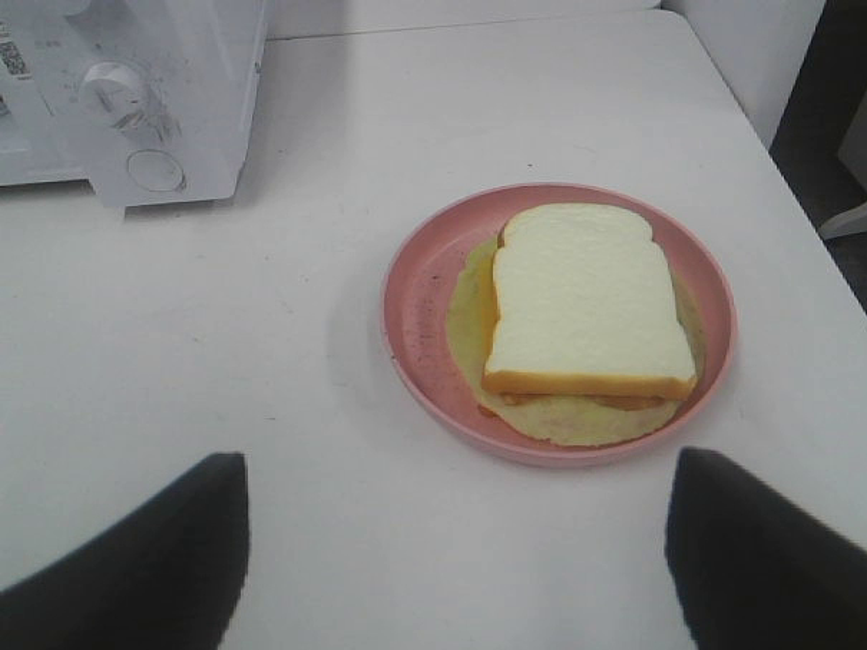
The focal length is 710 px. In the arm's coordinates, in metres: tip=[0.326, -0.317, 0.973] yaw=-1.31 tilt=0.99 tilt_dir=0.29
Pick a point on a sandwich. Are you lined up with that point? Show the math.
Sandwich: pixel (586, 304)
Where the gripper would land if it went straight down: below the image
Offset right in the image ≈ 0.068 m
Offset up in the image ≈ 0.191 m
Image right, in the arm's axes = (cos(yaw), sin(yaw)) = (cos(-1.31), sin(-1.31)) = (0.258, -0.966)
Image up, in the arm's axes = (-sin(yaw), cos(yaw)) = (0.966, 0.258)
Move = offset right · image right + offset up · image up = 0.068 · (0.258, -0.966) + 0.191 · (0.966, 0.258) = (0.202, -0.016) m
Goal = tip + move = (0.326, -0.317) + (0.202, -0.016) = (0.528, -0.333) m
Length of the move = √(0.202² + (-0.016)²) = 0.203 m
Lined up (within 0.02 m)? 0.203 ≥ 0.02, so no
